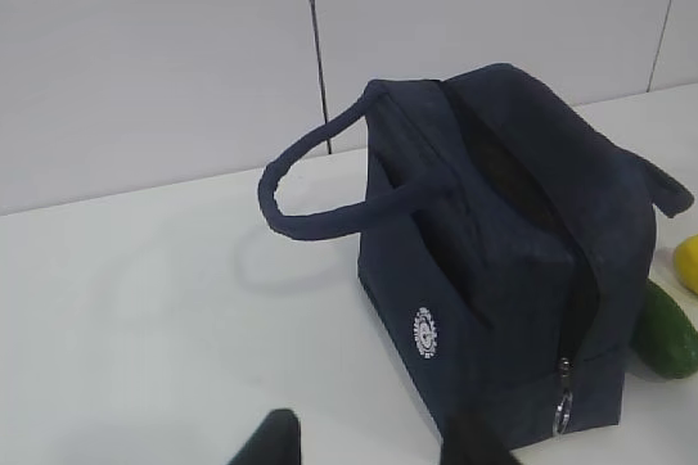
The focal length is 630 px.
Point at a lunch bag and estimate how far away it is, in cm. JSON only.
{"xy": [504, 221], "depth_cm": 34.1}
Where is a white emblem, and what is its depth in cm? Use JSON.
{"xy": [424, 324], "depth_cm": 42.7}
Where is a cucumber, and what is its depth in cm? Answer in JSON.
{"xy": [667, 341], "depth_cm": 46.6}
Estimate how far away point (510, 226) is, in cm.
33.9
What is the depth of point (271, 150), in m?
0.700
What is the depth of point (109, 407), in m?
0.482
